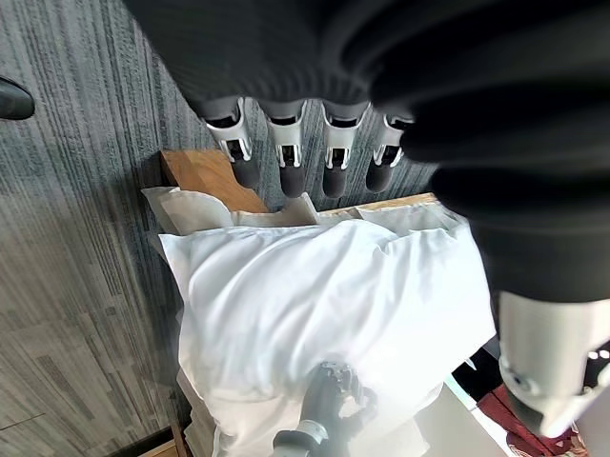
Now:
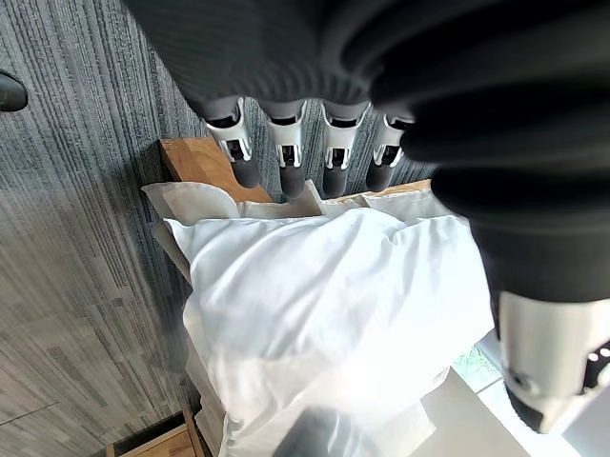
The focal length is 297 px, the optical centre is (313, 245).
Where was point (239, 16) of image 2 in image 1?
on the gripper
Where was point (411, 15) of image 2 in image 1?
on the gripper
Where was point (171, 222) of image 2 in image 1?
moved
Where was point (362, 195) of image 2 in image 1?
[356, 208]
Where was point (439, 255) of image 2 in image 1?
[430, 266]
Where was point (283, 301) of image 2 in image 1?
[277, 309]
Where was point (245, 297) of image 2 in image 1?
[240, 304]
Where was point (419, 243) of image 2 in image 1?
[411, 253]
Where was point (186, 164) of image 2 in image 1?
[186, 174]
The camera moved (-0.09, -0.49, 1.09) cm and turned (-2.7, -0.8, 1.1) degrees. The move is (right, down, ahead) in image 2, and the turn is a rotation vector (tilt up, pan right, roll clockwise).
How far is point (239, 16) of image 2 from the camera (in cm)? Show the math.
Match in image 1: it moves with the camera, so can't triangulate
Depth ~ 6.1 cm
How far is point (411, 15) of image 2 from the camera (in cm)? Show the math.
Match in image 1: it moves with the camera, so can't triangulate
Depth ~ 5.1 cm
